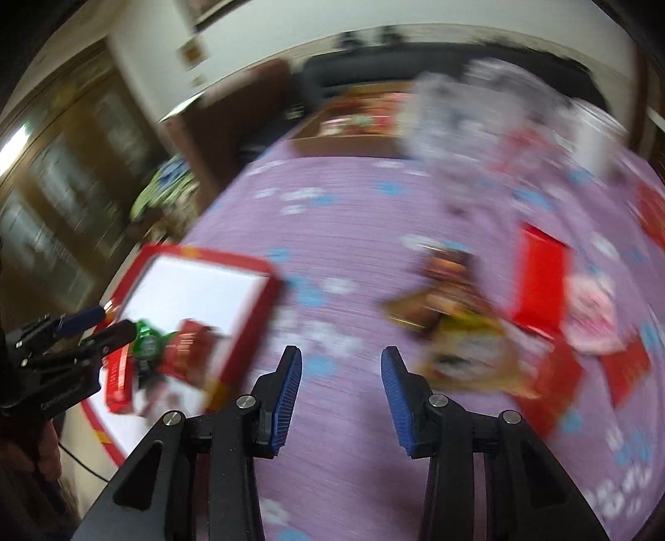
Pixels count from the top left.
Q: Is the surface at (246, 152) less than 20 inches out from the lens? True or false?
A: false
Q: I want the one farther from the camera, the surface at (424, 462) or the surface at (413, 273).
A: the surface at (413, 273)
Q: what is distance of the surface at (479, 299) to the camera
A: About 5.9 inches.
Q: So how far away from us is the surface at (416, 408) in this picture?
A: The surface at (416, 408) sits about 2.8 inches away.
